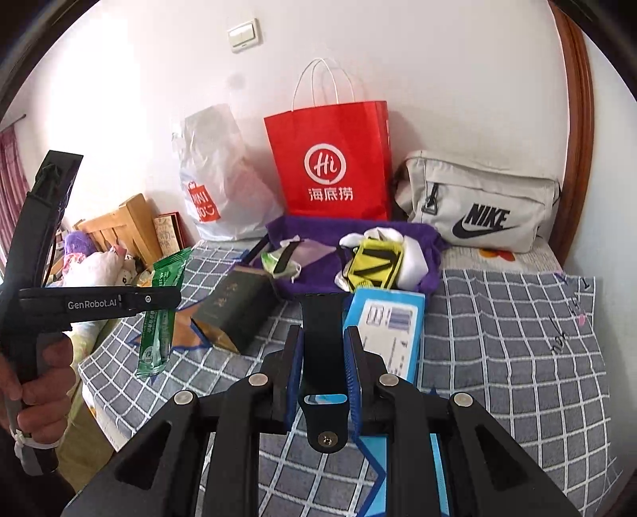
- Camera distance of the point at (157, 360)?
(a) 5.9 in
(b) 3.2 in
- (a)
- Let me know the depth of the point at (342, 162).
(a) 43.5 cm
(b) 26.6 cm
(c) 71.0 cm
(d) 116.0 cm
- (a)
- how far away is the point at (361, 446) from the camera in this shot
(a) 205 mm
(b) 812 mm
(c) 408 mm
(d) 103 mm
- (a)
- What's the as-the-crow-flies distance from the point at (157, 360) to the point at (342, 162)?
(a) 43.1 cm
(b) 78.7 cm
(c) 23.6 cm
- (a)
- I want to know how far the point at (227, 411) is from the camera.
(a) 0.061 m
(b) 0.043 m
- (a)
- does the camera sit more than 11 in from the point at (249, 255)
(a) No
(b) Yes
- (b)
